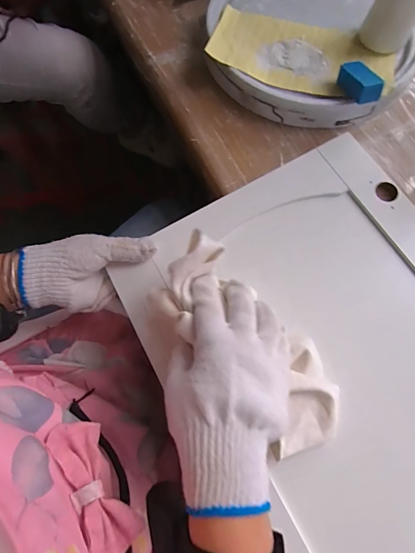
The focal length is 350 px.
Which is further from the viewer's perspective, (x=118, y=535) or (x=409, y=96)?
(x=409, y=96)

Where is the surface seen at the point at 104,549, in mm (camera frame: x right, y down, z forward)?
(-67, 174, 246)

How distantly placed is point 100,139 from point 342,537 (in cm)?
99.3

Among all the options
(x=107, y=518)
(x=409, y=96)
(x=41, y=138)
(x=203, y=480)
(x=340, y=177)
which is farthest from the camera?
(x=41, y=138)

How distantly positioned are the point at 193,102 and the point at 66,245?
259 millimetres

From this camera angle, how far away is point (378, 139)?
0.43 meters

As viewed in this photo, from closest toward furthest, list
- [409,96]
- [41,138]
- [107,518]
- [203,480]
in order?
[203,480] → [107,518] → [409,96] → [41,138]

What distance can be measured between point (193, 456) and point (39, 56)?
0.67m

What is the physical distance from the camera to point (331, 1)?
451 mm

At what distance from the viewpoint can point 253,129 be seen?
432 millimetres

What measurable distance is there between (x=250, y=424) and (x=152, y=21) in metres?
0.55

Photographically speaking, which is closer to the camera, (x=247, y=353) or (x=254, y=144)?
(x=247, y=353)

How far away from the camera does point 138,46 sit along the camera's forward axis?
474 mm

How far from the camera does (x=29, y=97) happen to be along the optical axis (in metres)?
0.64

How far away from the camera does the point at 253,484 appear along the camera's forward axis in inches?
9.31

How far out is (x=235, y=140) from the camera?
1.413 feet

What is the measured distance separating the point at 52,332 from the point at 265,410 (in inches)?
11.60

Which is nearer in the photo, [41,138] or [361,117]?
[361,117]

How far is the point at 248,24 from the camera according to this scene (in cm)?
44.8

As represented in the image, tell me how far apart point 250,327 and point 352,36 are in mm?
437

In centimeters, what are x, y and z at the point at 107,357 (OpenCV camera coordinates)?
(-12.5, 10.0, 44.9)

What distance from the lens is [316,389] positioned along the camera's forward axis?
31.4cm

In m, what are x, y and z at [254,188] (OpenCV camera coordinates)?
(0.055, -0.104, 0.398)
